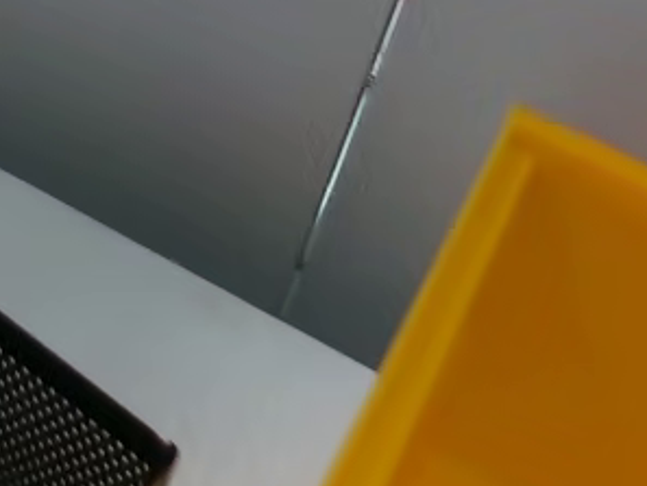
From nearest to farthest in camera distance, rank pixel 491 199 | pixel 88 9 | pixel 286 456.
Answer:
pixel 491 199
pixel 286 456
pixel 88 9

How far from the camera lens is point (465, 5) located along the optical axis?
0.368m

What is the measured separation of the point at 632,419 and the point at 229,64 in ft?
0.543

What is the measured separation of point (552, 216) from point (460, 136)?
0.301 ft

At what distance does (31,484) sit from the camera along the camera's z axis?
10.31 inches

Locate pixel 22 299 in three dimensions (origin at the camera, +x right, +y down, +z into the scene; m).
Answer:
(-0.086, 0.016, 0.378)

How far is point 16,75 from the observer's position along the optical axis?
44.4 centimetres

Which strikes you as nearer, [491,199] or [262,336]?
[491,199]

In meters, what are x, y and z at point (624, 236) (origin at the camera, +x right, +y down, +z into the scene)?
(0.070, -0.002, 0.307)

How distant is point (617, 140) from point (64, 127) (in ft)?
0.620

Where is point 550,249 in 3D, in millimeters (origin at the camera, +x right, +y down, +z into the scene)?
(54, 2, 316)

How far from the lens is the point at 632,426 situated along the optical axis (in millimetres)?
339

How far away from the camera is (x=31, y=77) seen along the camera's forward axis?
442 mm

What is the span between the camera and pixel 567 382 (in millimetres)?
338

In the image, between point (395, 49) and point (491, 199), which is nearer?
point (491, 199)

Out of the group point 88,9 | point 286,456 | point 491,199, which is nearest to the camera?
point 491,199

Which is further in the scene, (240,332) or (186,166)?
(186,166)

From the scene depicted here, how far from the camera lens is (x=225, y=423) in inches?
14.41

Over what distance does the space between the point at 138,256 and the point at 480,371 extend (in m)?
0.115

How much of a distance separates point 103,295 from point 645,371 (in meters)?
0.156

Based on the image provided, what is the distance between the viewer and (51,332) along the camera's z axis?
1.224 feet

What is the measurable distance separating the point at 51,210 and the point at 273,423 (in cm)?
9.7

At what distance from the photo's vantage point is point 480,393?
0.350 meters
